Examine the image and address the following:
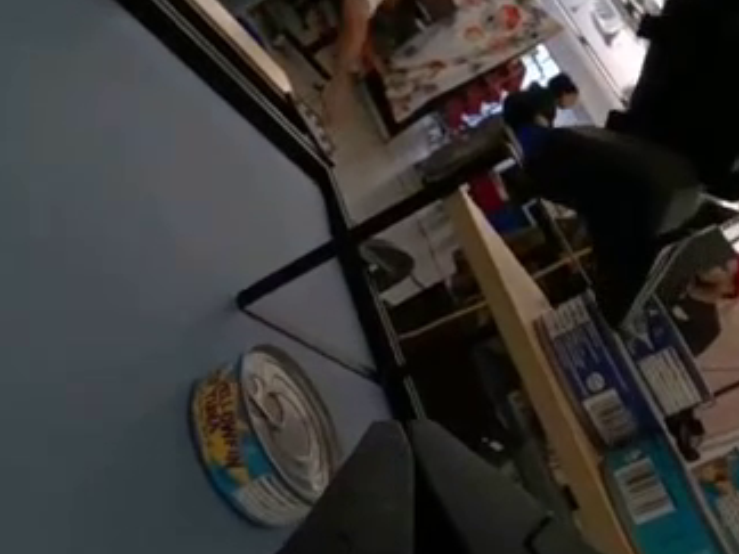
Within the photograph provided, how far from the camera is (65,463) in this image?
252 millimetres

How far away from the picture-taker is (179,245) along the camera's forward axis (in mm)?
410

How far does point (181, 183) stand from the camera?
45.4cm

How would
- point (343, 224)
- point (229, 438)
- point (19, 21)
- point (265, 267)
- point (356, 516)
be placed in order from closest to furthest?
point (356, 516) < point (229, 438) < point (19, 21) < point (265, 267) < point (343, 224)

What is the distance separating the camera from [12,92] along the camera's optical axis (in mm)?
339

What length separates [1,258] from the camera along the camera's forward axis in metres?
0.276

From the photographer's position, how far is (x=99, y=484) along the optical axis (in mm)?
262

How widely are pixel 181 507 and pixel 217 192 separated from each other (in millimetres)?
252

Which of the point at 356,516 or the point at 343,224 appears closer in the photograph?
the point at 356,516

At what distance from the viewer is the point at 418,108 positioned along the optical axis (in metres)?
4.437

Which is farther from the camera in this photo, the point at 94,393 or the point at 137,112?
the point at 137,112

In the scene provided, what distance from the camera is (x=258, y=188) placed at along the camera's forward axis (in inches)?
22.55

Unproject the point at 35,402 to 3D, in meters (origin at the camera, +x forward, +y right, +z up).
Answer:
(0.254, -0.119, -0.044)

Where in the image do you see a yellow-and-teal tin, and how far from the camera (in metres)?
(265, 434), 0.327 metres

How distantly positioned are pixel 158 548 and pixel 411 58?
437.5 centimetres

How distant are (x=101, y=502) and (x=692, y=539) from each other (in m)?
0.242

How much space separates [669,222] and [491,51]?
13.827ft

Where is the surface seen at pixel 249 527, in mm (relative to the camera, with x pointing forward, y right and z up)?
(333, -55, -116)
